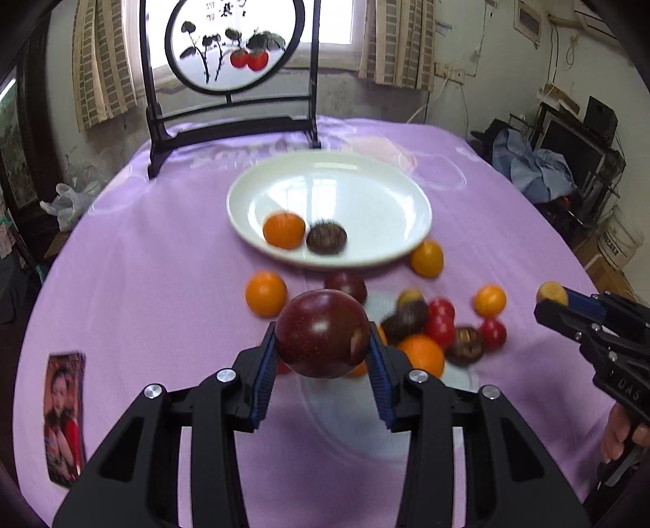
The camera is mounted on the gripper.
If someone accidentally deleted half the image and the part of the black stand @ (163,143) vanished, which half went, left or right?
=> Left.
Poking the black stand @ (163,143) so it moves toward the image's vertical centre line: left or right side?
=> Left.
